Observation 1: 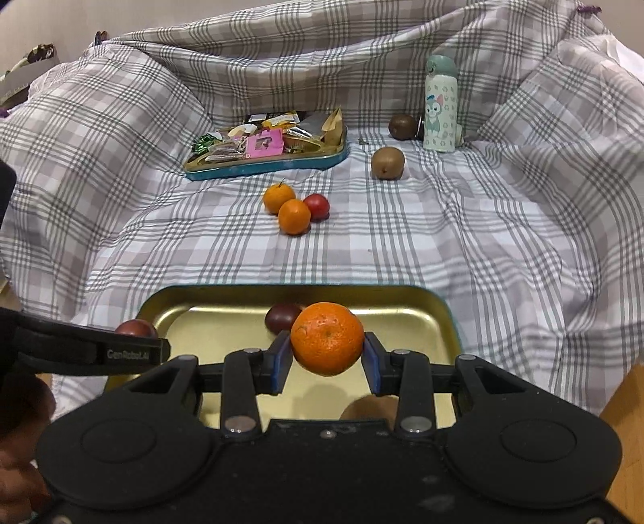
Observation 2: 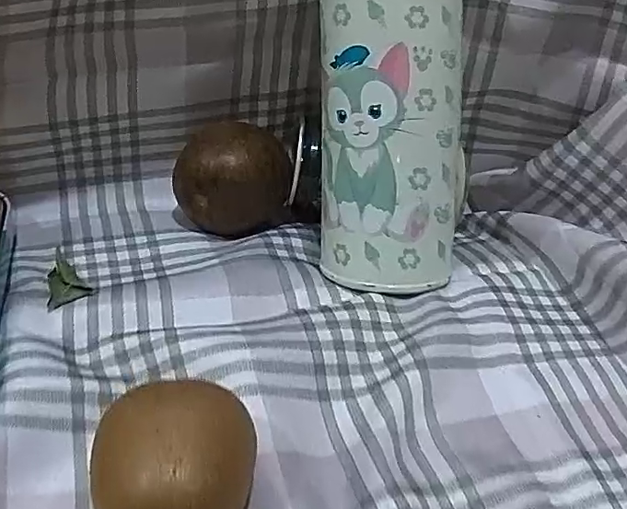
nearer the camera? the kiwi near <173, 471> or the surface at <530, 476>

the kiwi near <173, 471>

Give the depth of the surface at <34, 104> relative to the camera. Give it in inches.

13.4 inches

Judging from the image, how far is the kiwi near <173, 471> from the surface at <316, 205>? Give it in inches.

7.9 inches

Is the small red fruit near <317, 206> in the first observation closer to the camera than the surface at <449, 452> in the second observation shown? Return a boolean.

false

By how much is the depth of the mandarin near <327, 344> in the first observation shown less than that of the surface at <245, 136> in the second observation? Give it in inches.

8.9 inches

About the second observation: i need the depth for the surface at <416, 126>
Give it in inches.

11.3 inches

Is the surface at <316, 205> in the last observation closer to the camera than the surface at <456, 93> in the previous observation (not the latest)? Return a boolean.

true

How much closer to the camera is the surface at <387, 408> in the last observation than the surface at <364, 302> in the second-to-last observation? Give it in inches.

1.6 inches

